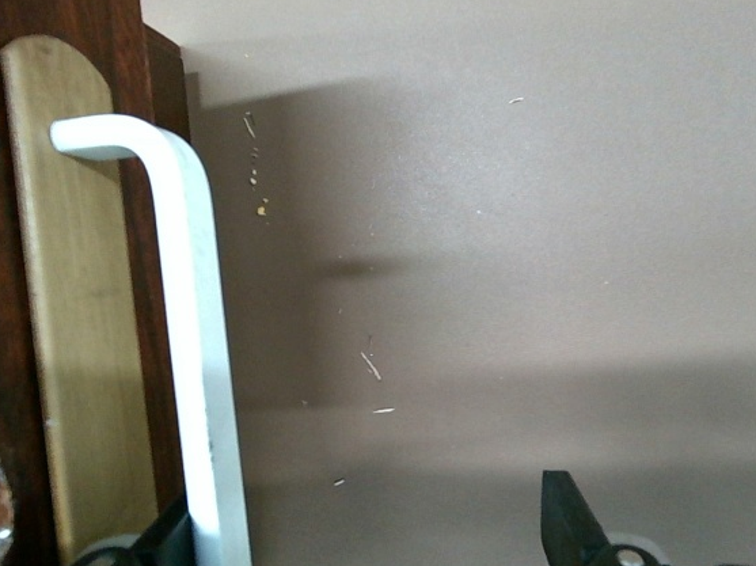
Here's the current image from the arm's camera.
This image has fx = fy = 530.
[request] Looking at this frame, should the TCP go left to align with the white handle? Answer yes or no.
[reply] yes
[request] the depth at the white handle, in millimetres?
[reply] 127
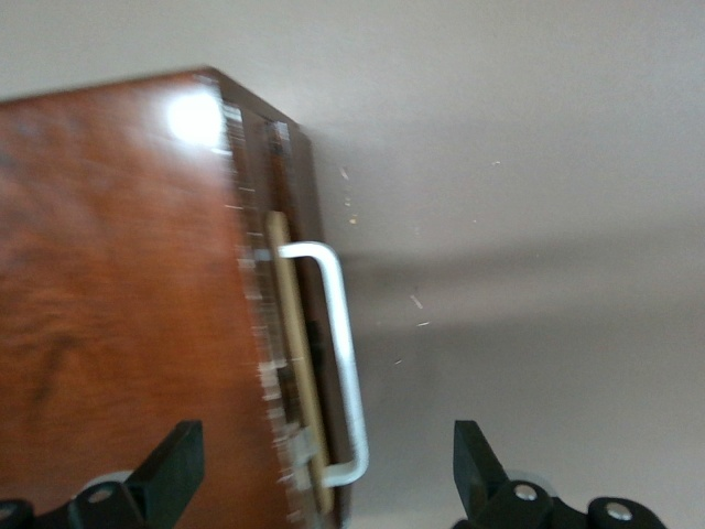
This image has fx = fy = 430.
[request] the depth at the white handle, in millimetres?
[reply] 275
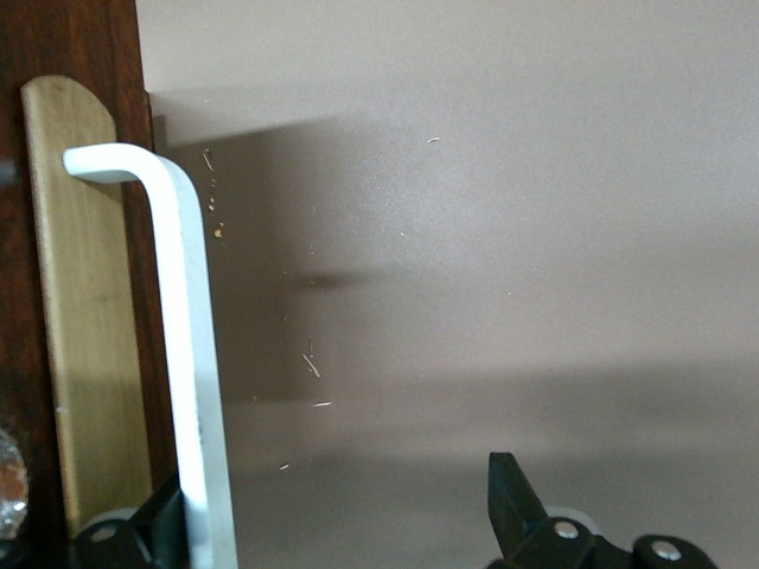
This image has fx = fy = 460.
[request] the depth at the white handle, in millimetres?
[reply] 127
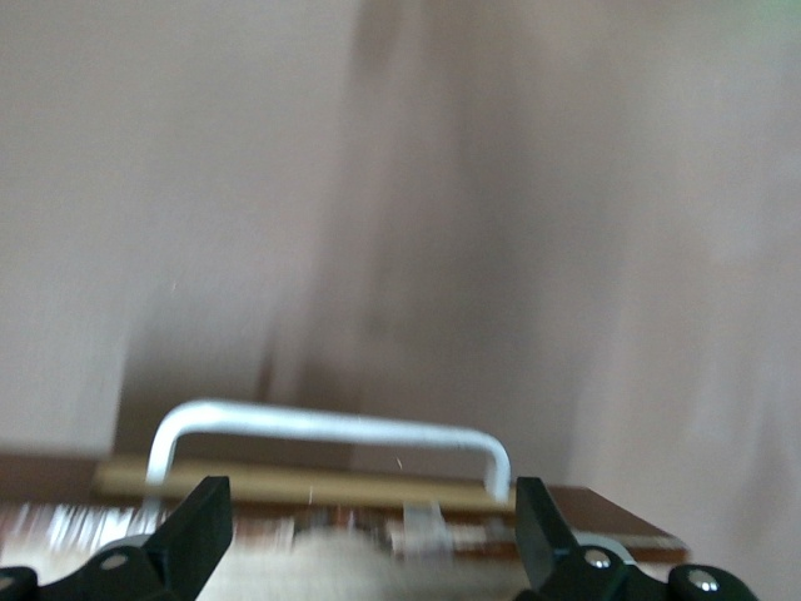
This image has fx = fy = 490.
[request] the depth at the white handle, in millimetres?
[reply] 256
